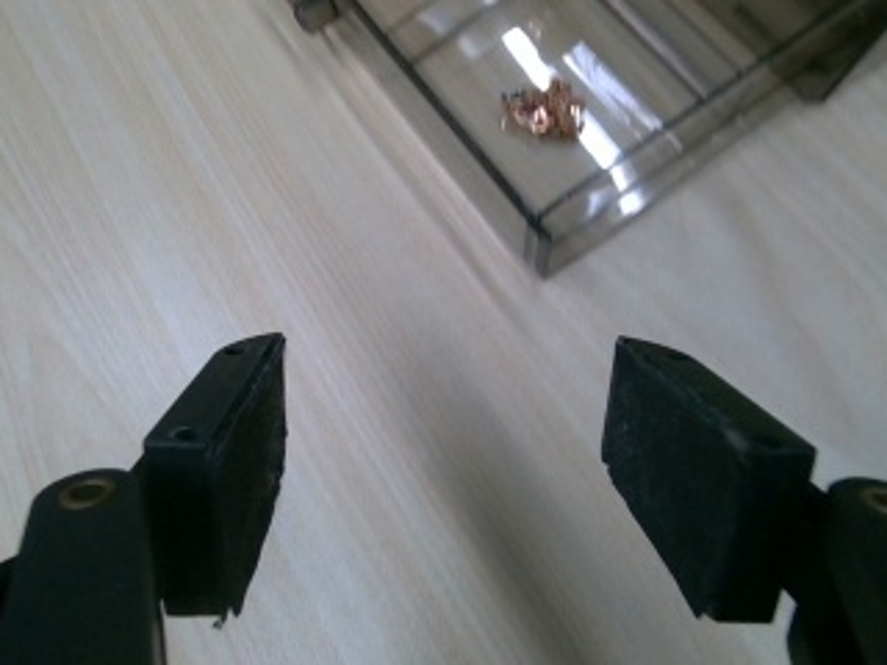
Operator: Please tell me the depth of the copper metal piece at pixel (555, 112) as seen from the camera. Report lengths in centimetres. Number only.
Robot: 17.1
